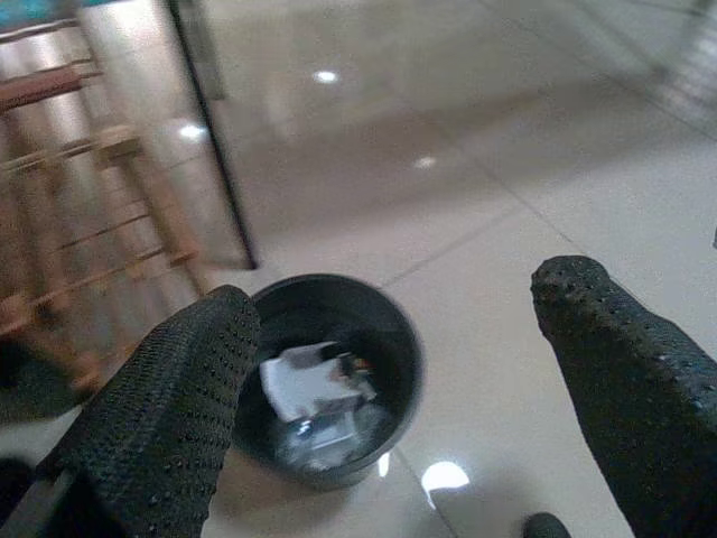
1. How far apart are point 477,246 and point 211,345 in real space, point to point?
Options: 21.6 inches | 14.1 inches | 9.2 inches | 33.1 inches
33.1 inches
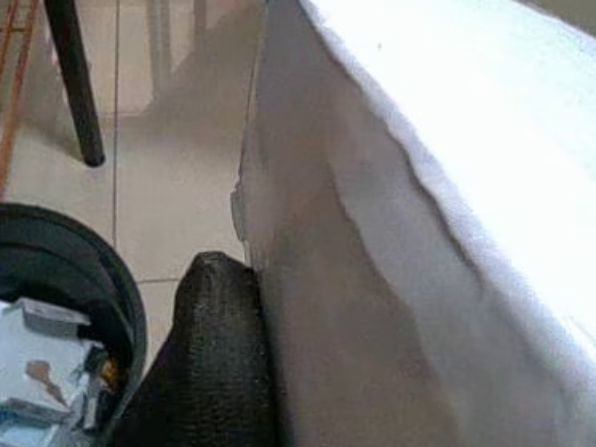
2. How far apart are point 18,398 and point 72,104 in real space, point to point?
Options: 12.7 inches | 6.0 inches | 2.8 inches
12.7 inches
